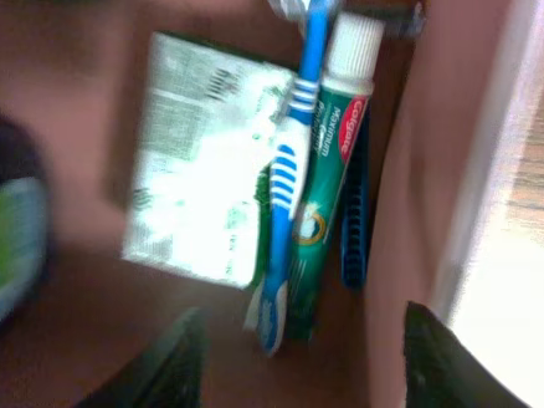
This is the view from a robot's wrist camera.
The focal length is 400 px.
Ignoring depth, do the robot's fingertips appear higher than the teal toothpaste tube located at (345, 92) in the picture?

no

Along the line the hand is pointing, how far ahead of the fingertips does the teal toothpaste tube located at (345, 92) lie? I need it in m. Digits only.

0.062

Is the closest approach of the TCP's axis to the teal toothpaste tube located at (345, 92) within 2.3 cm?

no

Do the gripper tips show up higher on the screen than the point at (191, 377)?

yes

